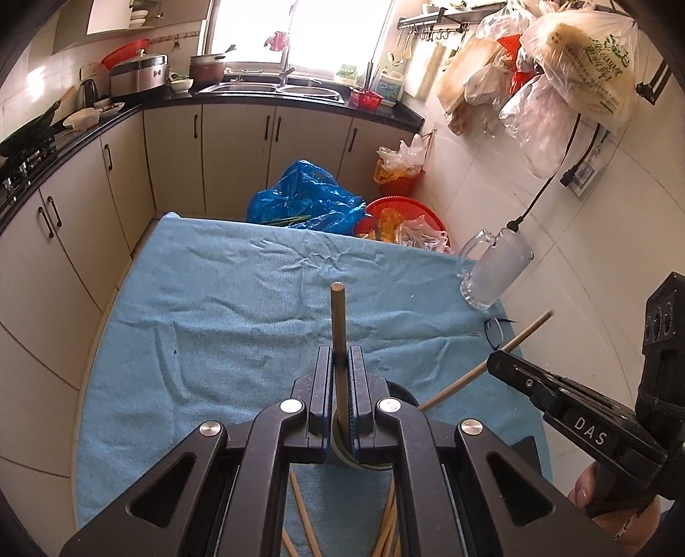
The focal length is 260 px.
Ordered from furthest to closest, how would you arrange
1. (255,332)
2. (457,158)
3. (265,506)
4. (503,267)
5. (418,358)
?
(457,158) > (503,267) > (418,358) > (255,332) > (265,506)

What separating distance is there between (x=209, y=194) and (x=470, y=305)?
55.27 inches

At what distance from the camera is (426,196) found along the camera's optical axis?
3.475 feet

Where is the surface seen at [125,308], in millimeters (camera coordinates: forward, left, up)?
(281, 306, -32)

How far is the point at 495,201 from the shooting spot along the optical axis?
0.666m

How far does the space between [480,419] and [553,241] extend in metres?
0.447

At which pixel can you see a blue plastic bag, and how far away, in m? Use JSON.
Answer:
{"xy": [304, 197], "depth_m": 0.765}

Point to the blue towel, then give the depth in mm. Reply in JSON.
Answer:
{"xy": [214, 300], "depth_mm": 337}

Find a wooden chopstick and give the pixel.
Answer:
(338,321)

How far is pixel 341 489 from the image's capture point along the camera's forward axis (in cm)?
22.5

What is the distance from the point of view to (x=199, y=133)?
100.9cm

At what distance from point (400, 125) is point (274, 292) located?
1.150m

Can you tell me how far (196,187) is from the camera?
4.089 feet

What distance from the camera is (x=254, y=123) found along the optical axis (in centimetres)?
102.7

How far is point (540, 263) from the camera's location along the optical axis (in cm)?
50.8

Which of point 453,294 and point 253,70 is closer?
point 453,294

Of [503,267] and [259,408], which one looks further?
[503,267]

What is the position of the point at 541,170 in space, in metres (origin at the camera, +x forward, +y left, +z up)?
(0.434, -0.466, 0.266)

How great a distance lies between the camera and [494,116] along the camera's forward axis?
0.585 metres

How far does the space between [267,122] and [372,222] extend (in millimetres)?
785
